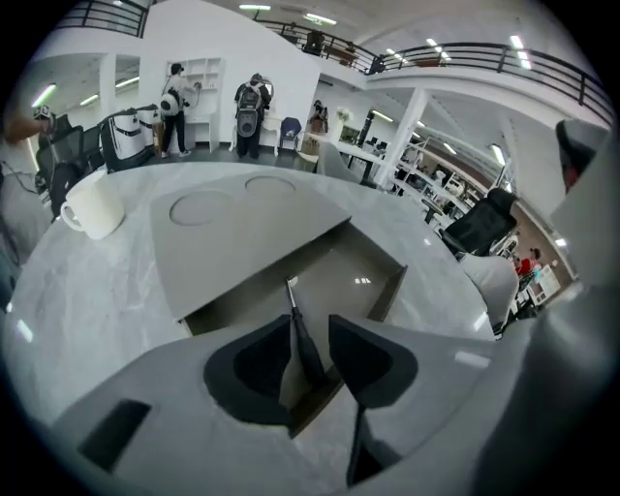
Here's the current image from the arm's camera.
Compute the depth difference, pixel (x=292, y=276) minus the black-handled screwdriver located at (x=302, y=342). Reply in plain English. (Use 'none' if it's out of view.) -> by 0.054 m
